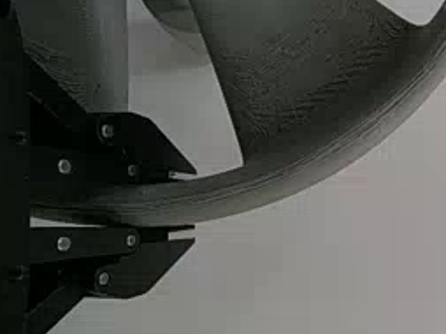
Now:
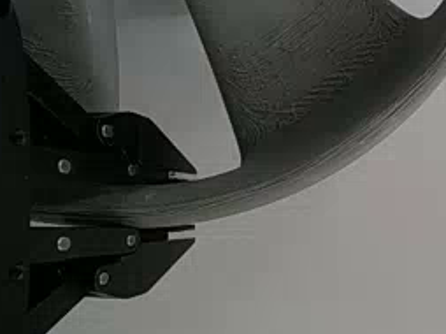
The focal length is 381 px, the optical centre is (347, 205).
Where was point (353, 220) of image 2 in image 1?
[339, 224]
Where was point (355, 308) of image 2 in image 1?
[341, 294]
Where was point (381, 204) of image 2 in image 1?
[360, 211]
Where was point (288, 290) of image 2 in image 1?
[288, 281]
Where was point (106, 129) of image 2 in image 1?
on the gripper
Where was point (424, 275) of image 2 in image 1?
[395, 266]
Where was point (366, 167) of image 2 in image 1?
[347, 183]
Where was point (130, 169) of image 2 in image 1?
on the gripper
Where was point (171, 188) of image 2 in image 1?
on the gripper
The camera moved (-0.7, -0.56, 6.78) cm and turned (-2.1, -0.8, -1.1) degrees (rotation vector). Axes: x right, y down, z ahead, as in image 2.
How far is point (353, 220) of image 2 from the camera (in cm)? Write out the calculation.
Same point in image 1: (339, 224)
Lens distortion: small
With the camera's turn undone = (339, 224) rotated by (2.1, 0.8, 1.1) degrees = (344, 210)
Parallax in y = 210 - 220 = -10 px
Pixels from centre = 210 - 205 = 5 px
Depth = (focal length · move down - pixels from centre · move ahead) / parallax = (381 · (-0.56) - 5 · 6.78) / (-10) = (-213.36 - 33.9) / (-10) = -247.26 / (-10) = 24.7 cm
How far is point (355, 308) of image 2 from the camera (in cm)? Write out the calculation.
Same point in image 1: (341, 294)
Lens distortion: small
With the camera's turn undone = (341, 294) rotated by (2.1, 0.8, 1.1) degrees = (345, 279)
Parallax in y = 279 - 308 = -29 px
Pixels from centre = 279 - 205 = 74 px
Depth = (focal length · move down - pixels from centre · move ahead) / parallax = (381 · (-0.56) - 74 · 6.78) / (-29) = (-213.36 - 501.72) / (-29) = -715.08 / (-29) = 24.7 cm
